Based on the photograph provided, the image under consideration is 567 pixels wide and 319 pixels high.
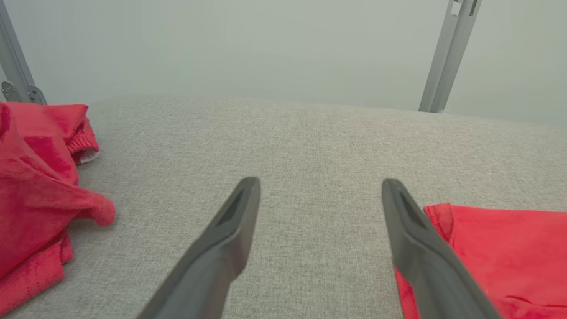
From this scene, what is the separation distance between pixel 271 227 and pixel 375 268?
0.079 metres

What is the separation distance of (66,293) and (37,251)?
0.035 metres

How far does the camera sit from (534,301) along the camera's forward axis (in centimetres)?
16.4

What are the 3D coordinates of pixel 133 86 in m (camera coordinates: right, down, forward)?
(-0.364, -0.178, 0.775)

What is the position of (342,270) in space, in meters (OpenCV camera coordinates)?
(0.040, 0.074, 0.197)

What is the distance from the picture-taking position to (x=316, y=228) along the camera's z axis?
225 mm

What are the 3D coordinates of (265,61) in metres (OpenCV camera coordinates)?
(-0.040, -0.226, 0.717)

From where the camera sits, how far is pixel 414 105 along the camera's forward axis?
73.5 centimetres

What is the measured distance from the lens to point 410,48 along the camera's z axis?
0.668 m

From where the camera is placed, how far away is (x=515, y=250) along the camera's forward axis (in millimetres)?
196

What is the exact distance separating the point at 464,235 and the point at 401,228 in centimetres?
17.0

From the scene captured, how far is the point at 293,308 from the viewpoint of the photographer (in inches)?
6.98

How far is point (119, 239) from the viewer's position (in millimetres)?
221

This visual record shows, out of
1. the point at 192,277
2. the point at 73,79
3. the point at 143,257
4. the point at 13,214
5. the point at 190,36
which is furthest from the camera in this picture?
the point at 73,79

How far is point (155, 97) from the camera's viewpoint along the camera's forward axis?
446 mm

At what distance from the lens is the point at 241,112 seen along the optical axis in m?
0.396

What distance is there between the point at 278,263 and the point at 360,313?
0.199 feet

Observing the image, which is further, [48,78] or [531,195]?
[48,78]

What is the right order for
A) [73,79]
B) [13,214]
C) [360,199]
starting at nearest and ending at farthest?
[13,214] → [360,199] → [73,79]

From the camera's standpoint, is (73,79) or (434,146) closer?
(434,146)

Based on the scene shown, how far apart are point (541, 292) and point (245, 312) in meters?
0.185

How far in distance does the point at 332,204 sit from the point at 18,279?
0.684 ft
